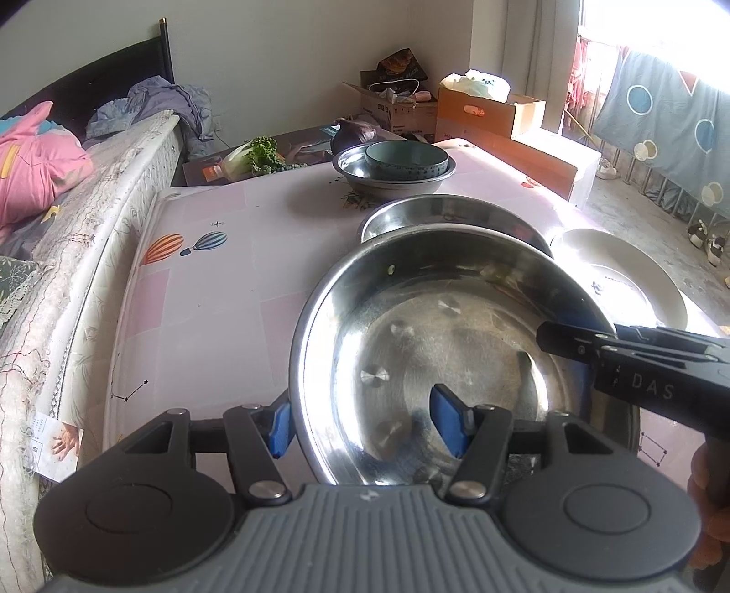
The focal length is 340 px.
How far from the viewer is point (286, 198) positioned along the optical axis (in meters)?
0.46

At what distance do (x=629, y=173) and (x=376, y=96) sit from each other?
1905mm

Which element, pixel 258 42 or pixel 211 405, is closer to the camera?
pixel 211 405

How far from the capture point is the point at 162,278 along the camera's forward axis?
1.117 ft

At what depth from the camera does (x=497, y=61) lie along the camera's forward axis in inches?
48.70

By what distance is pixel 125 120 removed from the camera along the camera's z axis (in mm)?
902

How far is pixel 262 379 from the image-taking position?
25.1 centimetres

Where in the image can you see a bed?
[68,237]

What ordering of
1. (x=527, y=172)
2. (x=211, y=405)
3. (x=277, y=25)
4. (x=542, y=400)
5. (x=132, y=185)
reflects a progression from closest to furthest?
1. (x=542, y=400)
2. (x=211, y=405)
3. (x=132, y=185)
4. (x=527, y=172)
5. (x=277, y=25)

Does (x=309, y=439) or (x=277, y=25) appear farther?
(x=277, y=25)

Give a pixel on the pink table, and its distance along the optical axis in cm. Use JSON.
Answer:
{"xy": [255, 256], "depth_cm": 36.3}

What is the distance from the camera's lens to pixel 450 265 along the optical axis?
0.20 metres

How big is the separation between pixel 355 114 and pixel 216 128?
2.614 feet

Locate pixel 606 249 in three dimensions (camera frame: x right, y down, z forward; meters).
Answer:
(0.293, -0.076, 0.339)

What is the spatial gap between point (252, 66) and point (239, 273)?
1.68 metres

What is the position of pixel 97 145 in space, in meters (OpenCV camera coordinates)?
(-0.975, -0.603, 0.826)

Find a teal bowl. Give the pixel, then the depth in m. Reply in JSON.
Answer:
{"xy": [405, 157], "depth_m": 0.458}

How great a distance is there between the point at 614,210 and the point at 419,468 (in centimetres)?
205.2

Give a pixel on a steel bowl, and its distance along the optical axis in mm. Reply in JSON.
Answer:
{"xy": [395, 180], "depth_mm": 406}

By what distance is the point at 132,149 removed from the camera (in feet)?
2.02

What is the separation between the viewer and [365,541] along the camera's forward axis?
0.05m

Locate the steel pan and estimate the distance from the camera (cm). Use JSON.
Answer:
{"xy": [456, 346], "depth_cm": 18.7}
